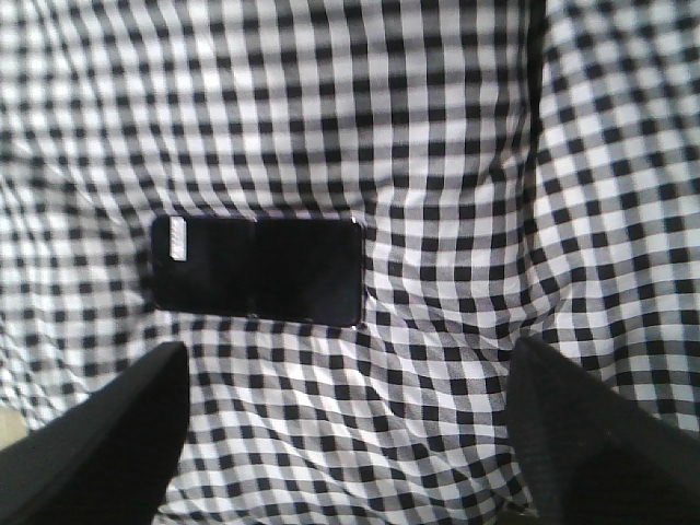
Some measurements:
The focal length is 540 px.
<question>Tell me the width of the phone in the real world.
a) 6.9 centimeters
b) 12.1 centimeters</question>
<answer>a</answer>
